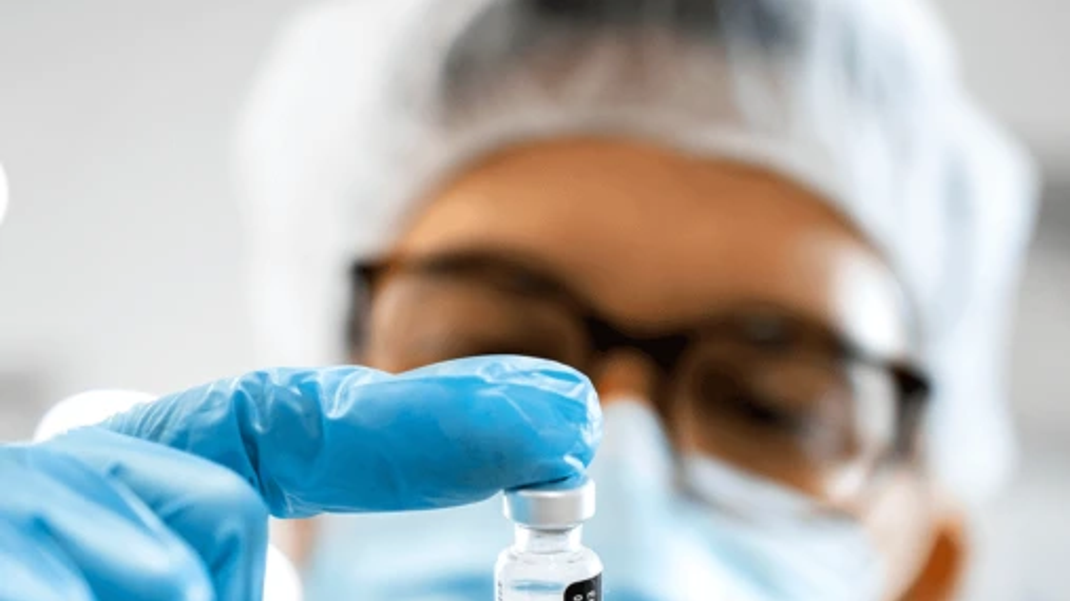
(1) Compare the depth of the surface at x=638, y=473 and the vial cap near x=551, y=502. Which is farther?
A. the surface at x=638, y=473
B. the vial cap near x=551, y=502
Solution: A
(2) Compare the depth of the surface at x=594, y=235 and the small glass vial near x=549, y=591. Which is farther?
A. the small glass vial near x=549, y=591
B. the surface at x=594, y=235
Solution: B
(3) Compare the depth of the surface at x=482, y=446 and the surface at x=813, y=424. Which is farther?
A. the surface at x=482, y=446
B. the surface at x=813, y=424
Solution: B
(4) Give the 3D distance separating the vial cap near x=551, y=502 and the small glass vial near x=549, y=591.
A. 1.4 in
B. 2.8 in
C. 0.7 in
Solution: C
